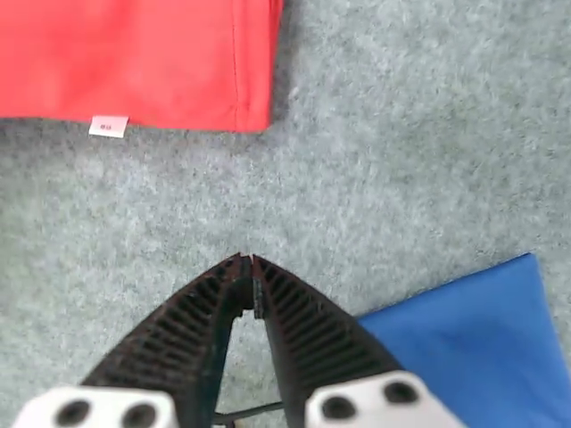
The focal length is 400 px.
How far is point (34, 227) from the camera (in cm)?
23.4
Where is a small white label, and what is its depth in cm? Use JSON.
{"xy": [110, 127], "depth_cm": 19.3}
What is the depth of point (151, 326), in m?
0.098
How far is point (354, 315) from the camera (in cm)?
25.2
